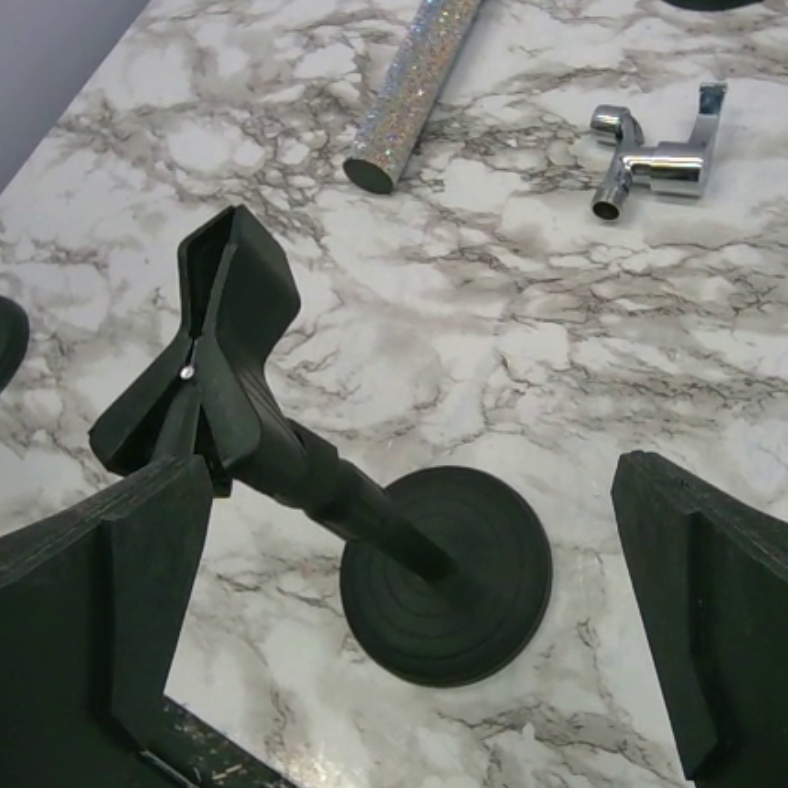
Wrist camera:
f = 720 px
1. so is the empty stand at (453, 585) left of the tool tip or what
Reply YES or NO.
NO.
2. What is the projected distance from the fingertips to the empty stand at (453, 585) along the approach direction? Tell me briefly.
Around 67mm to go.
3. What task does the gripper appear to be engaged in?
It appears to be approaching a black stand with a clip, possibly in order to grasp it.
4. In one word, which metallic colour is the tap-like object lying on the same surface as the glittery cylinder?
Silver
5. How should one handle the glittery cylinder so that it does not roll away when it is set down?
It should be lowered gently and steadied until it is completely still before it is released.
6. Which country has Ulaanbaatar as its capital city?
Mongolia
